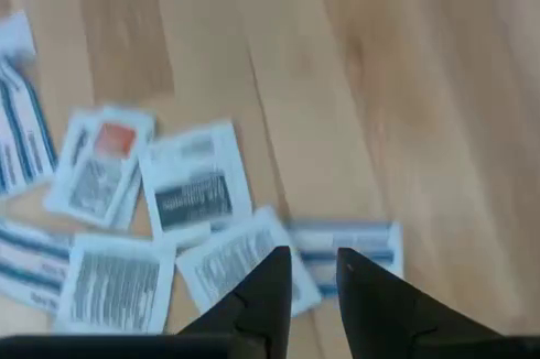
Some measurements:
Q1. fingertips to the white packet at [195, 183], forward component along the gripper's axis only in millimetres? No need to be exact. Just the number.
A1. 71

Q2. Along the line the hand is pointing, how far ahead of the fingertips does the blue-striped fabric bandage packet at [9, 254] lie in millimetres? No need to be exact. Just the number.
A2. 64

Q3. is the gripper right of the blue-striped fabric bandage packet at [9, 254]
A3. yes

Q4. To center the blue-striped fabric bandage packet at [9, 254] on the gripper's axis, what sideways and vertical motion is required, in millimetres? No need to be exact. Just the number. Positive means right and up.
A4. [-150, -36]

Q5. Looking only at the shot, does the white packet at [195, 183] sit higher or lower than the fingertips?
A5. higher

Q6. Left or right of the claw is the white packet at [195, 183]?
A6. left

